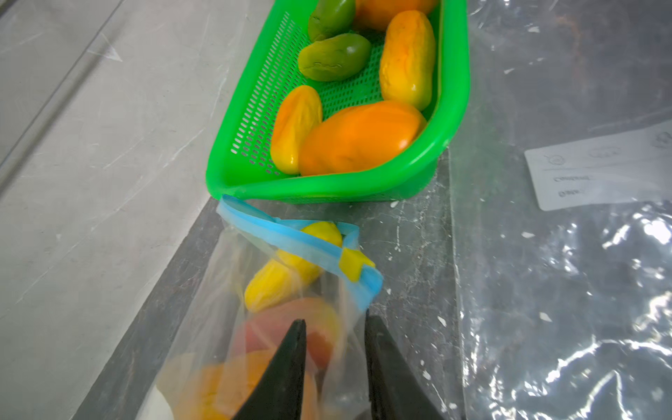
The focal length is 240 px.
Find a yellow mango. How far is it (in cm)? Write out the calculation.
Location: (299, 112)
Endpoints: (276, 167), (312, 88)
Size in the image = sqrt((312 - 276)**2 + (167 - 88)**2) = 87 px
Real size ~ 11.2 cm
Depth = focal length * real size / size in the image = 240 * 11.2 / 87 = 30.9 cm
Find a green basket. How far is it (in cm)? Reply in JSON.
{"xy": [243, 174], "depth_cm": 28.8}
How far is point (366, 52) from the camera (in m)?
0.309
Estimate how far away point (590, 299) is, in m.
0.141
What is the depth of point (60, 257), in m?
0.358
